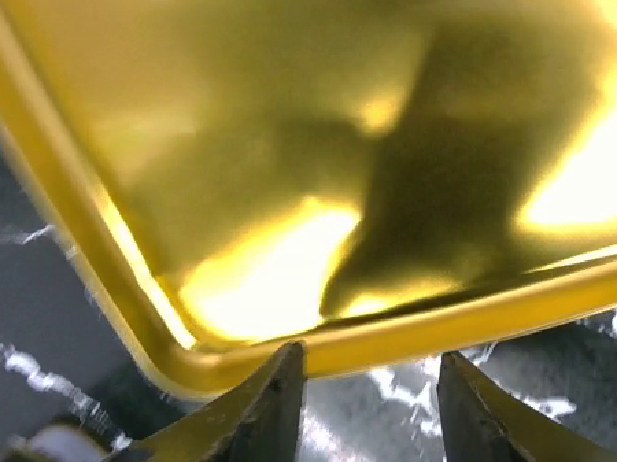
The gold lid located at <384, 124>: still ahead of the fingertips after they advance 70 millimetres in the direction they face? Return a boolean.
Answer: false
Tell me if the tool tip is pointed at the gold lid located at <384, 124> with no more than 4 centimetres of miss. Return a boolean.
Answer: false
